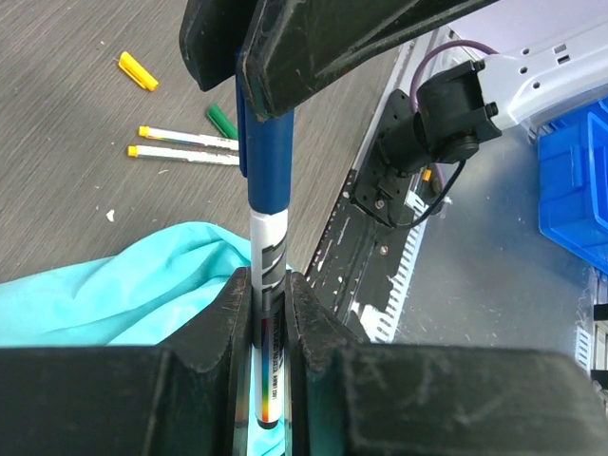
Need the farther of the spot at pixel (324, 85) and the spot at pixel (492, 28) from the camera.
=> the spot at pixel (492, 28)
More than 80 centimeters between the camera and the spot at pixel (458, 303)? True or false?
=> false
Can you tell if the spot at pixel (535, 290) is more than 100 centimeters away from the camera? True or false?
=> false
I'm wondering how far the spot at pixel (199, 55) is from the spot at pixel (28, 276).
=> 28.0 centimeters
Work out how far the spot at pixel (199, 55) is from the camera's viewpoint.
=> 8.2 centimeters
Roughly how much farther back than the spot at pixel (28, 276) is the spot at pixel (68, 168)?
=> 4.8 centimeters
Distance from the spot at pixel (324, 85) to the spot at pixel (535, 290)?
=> 66.3 centimeters
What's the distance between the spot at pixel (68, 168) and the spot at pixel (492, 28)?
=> 66.1 centimeters
